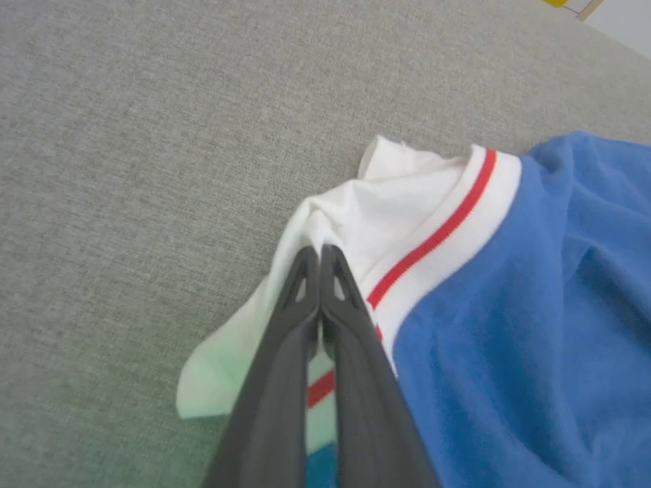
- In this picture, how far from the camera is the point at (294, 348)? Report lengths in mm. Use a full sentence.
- From where the picture was taken, the point at (294, 348) is about 71 millimeters away.
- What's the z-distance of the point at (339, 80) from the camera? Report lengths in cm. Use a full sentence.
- From the lens, the point at (339, 80) is about 16.0 centimeters away.
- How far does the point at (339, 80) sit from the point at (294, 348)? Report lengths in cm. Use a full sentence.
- distance from the point at (294, 348) to the point at (339, 80) is roughly 13.3 centimeters
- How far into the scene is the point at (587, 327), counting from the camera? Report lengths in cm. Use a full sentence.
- From where the picture was taken, the point at (587, 327) is about 14.4 centimeters away.
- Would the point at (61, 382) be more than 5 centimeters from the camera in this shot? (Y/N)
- Y.
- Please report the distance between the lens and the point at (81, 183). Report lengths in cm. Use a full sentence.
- The point at (81, 183) appears at a camera distance of 11.5 centimeters.
